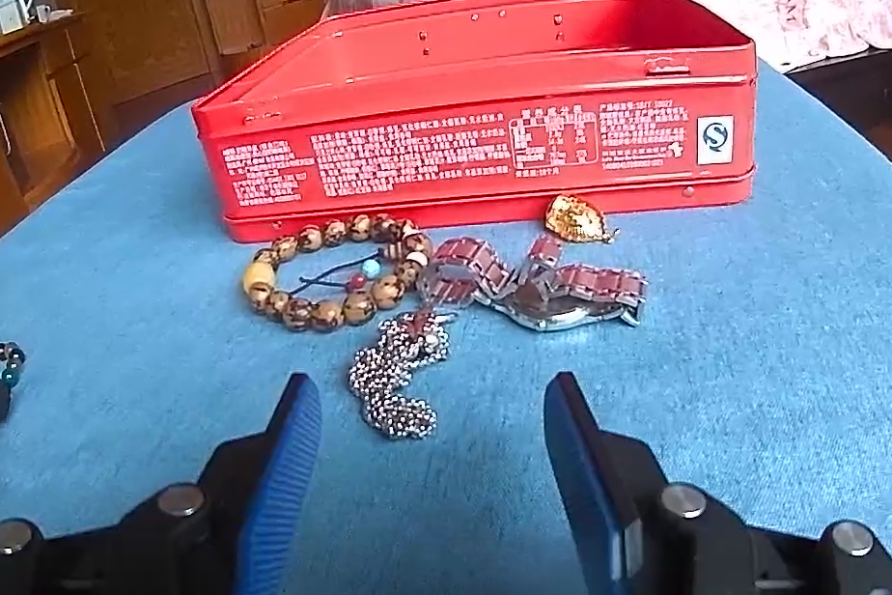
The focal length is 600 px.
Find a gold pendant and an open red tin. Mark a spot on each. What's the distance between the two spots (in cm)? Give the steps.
Gold pendant: at (577, 221), depth ≈ 22.6 cm
Open red tin: at (481, 134), depth ≈ 22.9 cm
Difference across the image ≈ 5.0 cm
Depth difference = 22.9 − 22.6 = 0.3 cm
Total distance = √(difference across the image² + depth difference²) = √(5.0² + 0.3²) = 5.0 cm
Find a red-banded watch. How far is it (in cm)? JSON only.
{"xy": [539, 289], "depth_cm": 18.6}
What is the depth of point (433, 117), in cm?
22.8
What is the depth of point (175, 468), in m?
0.155
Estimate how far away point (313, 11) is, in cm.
326.5
